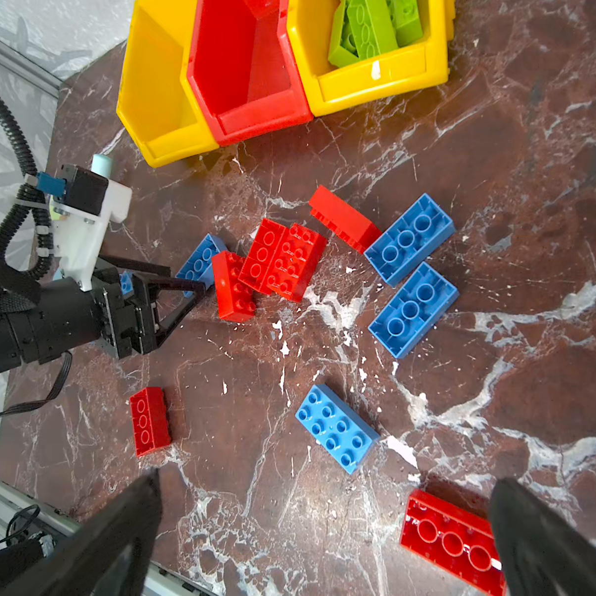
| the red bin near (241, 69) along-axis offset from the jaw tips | 39.6 cm. |
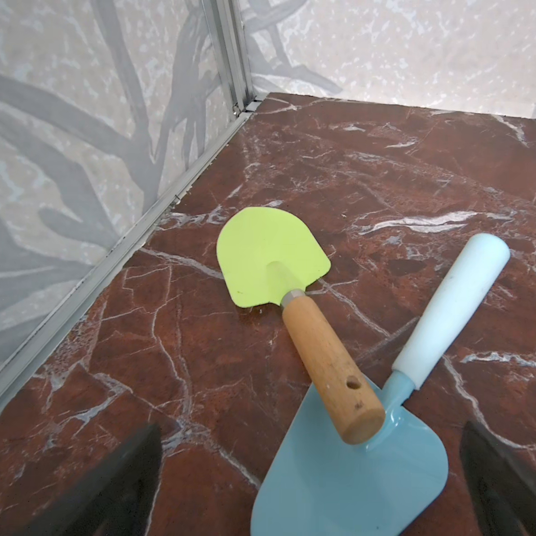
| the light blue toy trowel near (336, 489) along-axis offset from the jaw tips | 1.2 cm. |
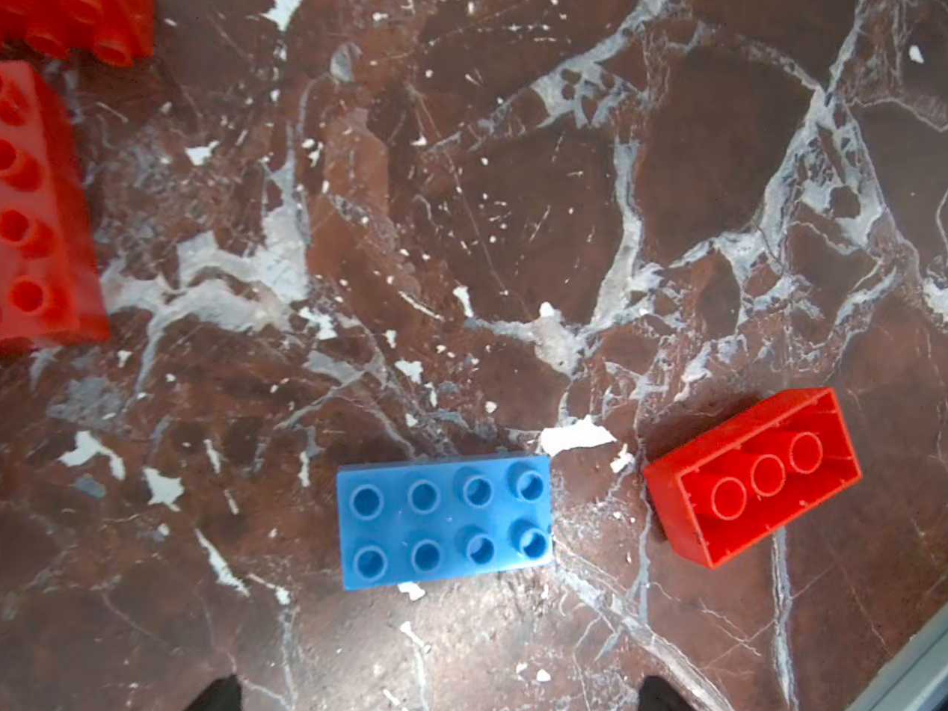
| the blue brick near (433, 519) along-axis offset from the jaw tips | 5.6 cm. |
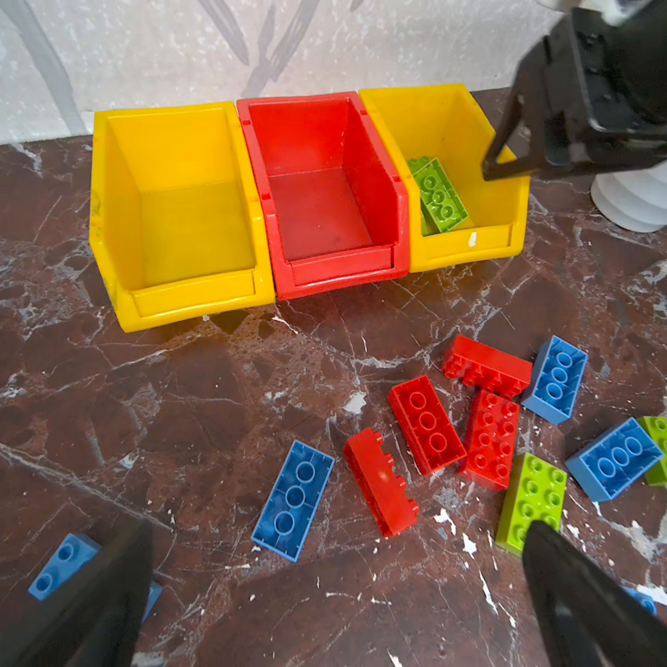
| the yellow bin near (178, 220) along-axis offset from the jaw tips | 31.7 cm. |
